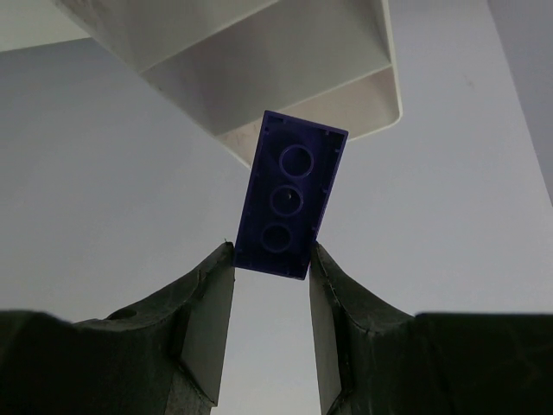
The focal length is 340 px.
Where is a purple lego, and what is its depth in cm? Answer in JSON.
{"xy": [298, 153], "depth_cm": 13.1}
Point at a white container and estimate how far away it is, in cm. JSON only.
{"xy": [229, 60], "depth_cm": 17.1}
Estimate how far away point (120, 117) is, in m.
0.291
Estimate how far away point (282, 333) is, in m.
0.322
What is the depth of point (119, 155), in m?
0.290
